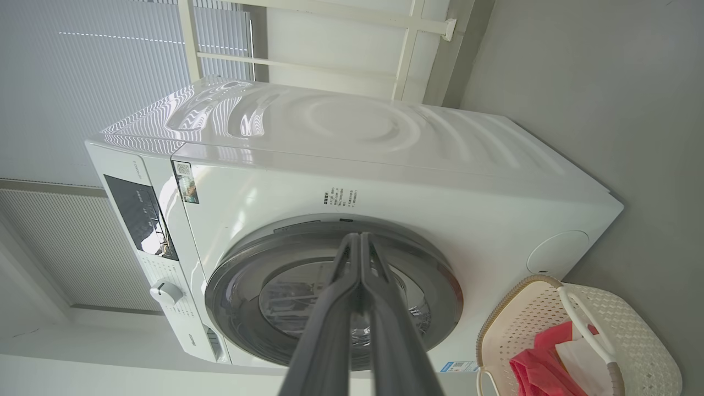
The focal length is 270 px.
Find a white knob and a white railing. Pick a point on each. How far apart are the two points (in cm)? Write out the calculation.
White knob: at (165, 292), depth: about 52.7 cm
White railing: at (411, 22), depth: about 103.6 cm
Gap across the image: about 109.1 cm
Depth gap = 103.6 - 52.7 = 50.9 cm
Total distance = sqrt(gap across the image^2 + depth gap^2) = sqrt(109.1^2 + 50.9^2) = 120.4 cm
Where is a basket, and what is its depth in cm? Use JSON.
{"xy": [543, 303], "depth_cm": 49.6}
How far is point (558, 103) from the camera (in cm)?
60.3
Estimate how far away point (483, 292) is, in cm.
53.1
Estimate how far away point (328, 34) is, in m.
1.123
